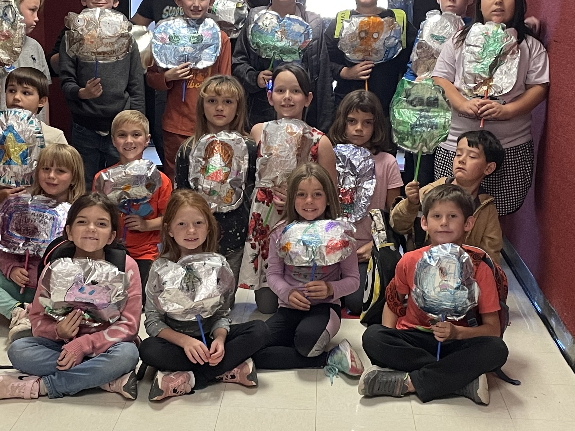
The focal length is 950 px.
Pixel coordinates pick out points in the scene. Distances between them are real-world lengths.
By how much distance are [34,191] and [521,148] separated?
1.99m

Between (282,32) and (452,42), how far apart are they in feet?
2.40

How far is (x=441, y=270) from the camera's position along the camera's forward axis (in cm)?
306

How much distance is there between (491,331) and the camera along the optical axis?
3.22m

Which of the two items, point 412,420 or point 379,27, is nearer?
point 412,420

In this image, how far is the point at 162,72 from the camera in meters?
4.30

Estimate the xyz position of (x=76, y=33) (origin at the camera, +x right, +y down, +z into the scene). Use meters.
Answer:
(-0.92, -0.79, 4.08)

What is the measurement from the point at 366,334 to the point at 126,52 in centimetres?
173

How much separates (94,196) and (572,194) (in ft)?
5.88

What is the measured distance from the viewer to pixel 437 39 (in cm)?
413

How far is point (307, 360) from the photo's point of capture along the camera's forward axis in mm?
3418

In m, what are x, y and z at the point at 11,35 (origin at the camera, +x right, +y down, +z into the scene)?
(-1.15, -0.75, 3.92)

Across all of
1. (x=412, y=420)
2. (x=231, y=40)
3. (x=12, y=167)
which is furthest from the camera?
(x=231, y=40)

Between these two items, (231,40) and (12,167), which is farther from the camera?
(231,40)

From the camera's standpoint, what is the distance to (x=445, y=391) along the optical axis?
3143 mm

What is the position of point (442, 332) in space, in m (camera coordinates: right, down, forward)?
(0.50, 0.38, 3.10)

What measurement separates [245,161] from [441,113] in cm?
82

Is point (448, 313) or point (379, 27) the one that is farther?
point (379, 27)

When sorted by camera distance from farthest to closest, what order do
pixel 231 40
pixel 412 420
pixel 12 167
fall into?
pixel 231 40
pixel 12 167
pixel 412 420

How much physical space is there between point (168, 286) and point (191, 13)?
58.6 inches

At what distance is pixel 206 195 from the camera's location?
3.67 meters

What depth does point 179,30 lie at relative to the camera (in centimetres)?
412

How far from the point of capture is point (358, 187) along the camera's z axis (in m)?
3.79
